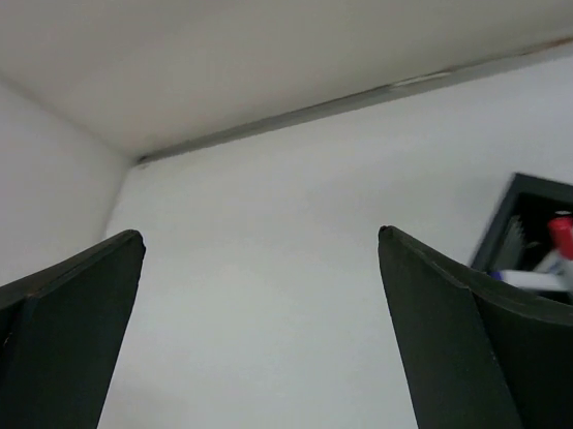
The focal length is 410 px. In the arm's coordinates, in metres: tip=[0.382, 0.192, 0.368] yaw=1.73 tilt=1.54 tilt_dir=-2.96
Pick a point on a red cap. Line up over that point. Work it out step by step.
Red cap: pixel (560, 226)
Spot straight below the gripper: (472, 391)
Gap right in the image ≈ 0.109 m
Gap up in the image ≈ 0.072 m
Image right, in the arm's axes = (cos(yaw), sin(yaw)) = (cos(1.73), sin(1.73)) = (-0.159, 0.987)
Image up, in the arm's axes = (-sin(yaw), cos(yaw)) = (-0.987, -0.159)
Move = gap right × image right + gap up × image up = 0.109 × (-0.159, 0.987) + 0.072 × (-0.987, -0.159) = (-0.088, 0.096) m
Goal = tip + move = (0.382, 0.192) + (-0.088, 0.096) = (0.294, 0.288) m
Length of the move = √((-0.088)² + 0.096²) = 0.130 m
Lined up before the move (within 0.02 m)? 0.130 ≥ 0.02, so no
